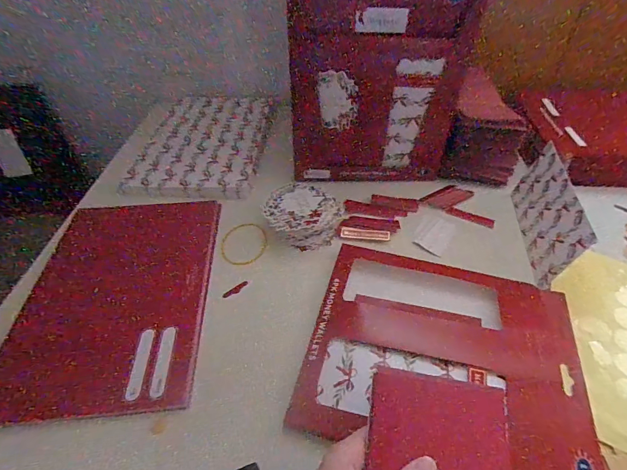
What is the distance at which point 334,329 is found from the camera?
339mm

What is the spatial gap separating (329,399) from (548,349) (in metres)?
0.205

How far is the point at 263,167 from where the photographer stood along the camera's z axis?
532 mm

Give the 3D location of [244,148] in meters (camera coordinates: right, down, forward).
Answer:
(-0.105, -0.132, 0.561)

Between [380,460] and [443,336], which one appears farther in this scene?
[443,336]

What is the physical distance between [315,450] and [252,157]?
0.396 meters

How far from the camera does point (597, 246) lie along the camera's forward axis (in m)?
0.428

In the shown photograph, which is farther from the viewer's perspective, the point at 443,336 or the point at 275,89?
the point at 275,89

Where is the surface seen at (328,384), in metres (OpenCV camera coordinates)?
(0.012, 0.124, 0.303)

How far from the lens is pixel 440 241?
0.444 m

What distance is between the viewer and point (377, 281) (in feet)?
1.256

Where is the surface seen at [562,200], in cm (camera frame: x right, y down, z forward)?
(26.7, -3.7, 38.4)

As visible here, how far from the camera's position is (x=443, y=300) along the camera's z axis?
0.371m

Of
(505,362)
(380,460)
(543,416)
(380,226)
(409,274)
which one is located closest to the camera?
(380,460)

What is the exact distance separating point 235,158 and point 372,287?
0.949ft

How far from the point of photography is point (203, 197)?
1.575 feet

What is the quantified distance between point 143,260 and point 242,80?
43.8 centimetres

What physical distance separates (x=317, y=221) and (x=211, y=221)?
137 mm

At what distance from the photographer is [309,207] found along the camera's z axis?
42.9cm

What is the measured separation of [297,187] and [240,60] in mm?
357

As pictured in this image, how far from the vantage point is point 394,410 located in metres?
0.256

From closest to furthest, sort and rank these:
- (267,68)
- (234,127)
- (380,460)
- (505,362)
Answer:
(380,460) < (505,362) < (234,127) < (267,68)

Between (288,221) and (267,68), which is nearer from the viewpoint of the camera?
(288,221)
